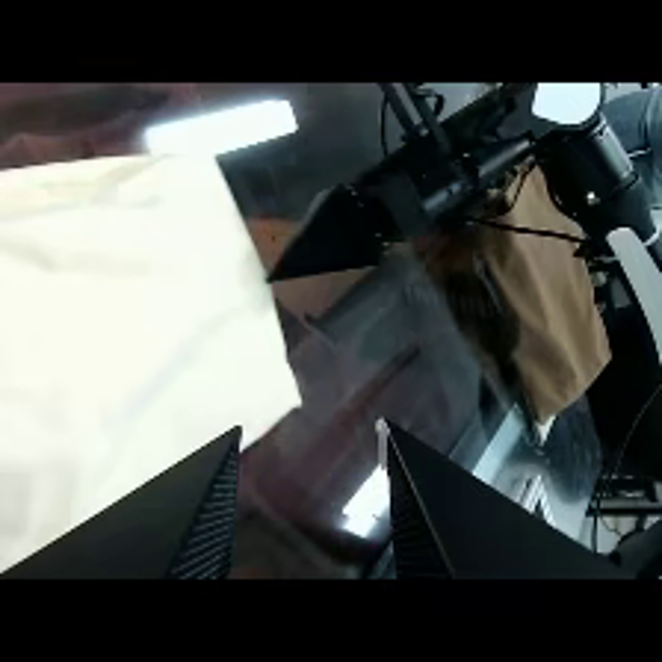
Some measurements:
### How far into the scene is point (101, 379), counting from the camera?
A) 21.0 cm B) 41.6 cm
B

### Which of point (483, 362) and point (69, 299) is at the front, depth-wise?
A) point (483, 362) B) point (69, 299)
B

### what depth is point (294, 527) at
A) 54.3 cm B) 31.1 cm
A

### If you measured from the camera, would point (379, 539) or point (548, 367) be closer?
A) point (548, 367) B) point (379, 539)
B

### Work out how far point (577, 418) is from the camera's viewpoint.
A) 53.5 cm B) 116.0 cm C) 78.8 cm
B

